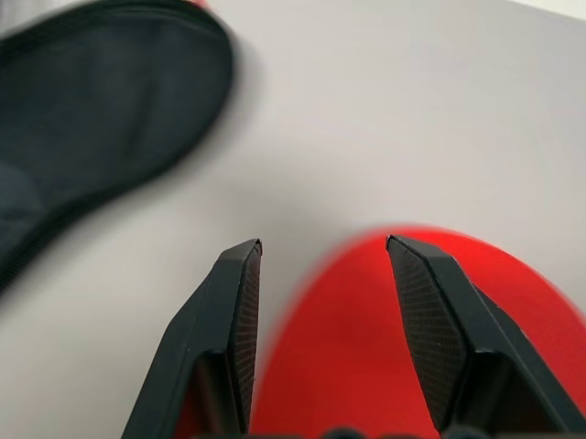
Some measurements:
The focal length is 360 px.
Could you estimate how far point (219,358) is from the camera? 2.4 in
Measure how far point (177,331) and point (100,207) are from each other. 6.0 in
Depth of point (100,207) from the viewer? 7.6 in
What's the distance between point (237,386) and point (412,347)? 1.7 in
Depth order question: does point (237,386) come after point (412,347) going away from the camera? no
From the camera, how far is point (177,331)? 2.6 in
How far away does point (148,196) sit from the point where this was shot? 8.0 in
